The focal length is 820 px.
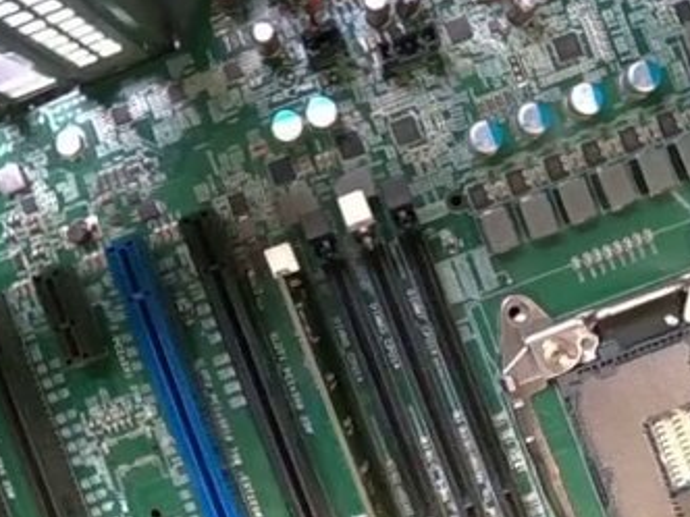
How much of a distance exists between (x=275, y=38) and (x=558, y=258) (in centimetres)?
9.1

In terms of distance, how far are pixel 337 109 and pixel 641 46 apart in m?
0.079

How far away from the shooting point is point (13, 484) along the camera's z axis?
21.6cm

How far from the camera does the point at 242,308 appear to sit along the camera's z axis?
0.667 ft

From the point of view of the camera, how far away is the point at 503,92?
0.210 metres

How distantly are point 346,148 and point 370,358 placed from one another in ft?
0.178

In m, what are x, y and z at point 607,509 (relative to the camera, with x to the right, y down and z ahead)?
(0.067, 0.064, 0.209)

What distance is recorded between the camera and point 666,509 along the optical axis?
0.209 meters

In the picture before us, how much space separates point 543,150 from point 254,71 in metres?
0.077

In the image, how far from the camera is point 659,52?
209 millimetres

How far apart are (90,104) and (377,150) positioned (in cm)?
7.7

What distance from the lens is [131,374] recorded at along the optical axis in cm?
21.5

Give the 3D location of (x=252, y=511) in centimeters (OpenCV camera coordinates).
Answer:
(-2.4, 6.6, 21.5)

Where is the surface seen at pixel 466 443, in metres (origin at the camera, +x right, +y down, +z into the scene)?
(0.031, 0.048, 0.212)

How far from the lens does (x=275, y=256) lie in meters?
0.192

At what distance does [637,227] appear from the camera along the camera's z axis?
209mm

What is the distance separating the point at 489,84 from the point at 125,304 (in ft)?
0.355

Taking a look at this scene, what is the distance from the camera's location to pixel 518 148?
0.210 m
